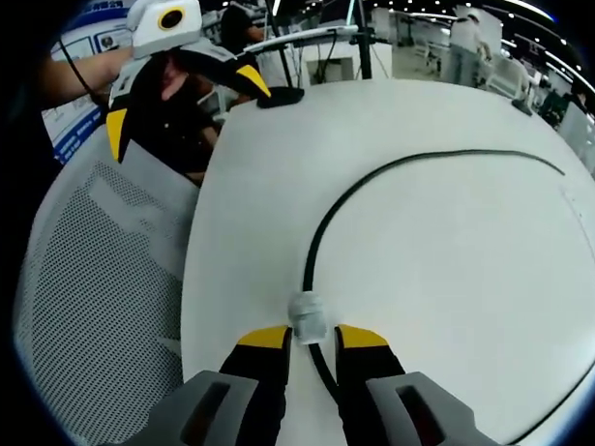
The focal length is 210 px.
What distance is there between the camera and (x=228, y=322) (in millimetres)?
134

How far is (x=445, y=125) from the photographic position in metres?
0.237

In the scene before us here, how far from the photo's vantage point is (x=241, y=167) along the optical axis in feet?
0.810

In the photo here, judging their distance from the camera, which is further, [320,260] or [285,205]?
[285,205]

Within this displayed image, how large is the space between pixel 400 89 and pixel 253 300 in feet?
1.588

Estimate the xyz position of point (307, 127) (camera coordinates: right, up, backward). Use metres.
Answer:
(0.013, 0.142, -0.279)

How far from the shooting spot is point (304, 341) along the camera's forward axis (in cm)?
10.4

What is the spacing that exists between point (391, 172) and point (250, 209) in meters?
0.149

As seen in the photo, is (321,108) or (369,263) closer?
(369,263)

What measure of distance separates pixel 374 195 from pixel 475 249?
0.351 ft

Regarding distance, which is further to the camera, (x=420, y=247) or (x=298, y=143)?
(x=298, y=143)

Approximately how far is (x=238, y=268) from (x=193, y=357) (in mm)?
86

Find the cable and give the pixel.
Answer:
(320, 229)

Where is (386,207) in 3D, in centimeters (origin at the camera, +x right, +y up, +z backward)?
(7.8, 1.4, -16.7)

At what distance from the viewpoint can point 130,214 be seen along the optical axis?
174 millimetres

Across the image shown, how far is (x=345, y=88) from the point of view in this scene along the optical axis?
36.9cm

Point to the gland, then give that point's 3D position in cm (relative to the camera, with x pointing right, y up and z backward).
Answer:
(310, 317), at (0.7, -5.5, -11.0)

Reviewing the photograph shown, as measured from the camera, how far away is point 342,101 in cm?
32.4

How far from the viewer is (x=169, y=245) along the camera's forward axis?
0.203 meters
